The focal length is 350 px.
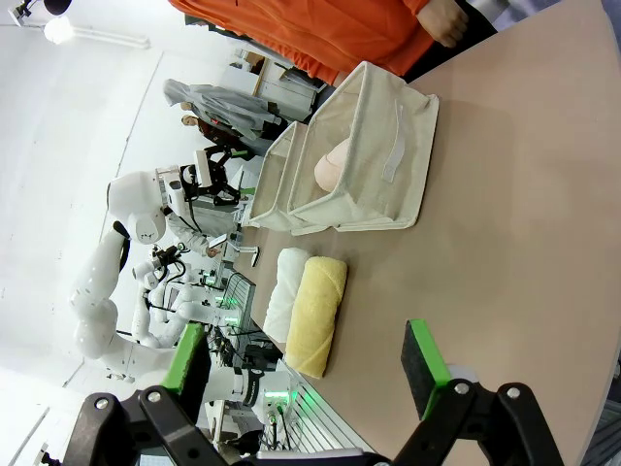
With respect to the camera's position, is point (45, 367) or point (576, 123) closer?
point (576, 123)

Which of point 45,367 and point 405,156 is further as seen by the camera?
point 45,367

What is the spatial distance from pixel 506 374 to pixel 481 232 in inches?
6.28

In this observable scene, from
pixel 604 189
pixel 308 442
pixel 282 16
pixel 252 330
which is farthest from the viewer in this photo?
pixel 252 330

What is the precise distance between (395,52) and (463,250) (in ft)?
1.810

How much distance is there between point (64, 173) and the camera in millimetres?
3965

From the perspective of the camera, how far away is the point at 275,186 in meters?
1.003

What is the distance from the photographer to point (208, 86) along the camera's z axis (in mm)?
2441

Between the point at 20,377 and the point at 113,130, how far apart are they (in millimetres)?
3669

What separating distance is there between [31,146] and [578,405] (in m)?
5.700

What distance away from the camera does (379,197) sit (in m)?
0.469

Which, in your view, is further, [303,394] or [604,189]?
[303,394]

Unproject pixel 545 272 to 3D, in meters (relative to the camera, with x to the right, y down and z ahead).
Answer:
(0.216, 0.030, 0.275)

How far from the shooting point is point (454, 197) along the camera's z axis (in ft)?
1.382

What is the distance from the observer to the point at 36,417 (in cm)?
266.8

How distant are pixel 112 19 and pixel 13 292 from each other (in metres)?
4.095

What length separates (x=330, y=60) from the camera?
789mm

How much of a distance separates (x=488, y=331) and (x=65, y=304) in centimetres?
505.3

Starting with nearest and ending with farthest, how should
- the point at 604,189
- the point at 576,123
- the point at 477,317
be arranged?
the point at 604,189, the point at 576,123, the point at 477,317

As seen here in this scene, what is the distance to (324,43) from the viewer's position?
74.3 centimetres

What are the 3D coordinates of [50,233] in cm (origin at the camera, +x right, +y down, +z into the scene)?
(-352.8, -8.2, 386.5)

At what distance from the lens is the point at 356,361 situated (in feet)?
1.760

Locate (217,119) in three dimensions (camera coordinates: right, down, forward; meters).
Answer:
(-0.756, -0.964, 2.670)
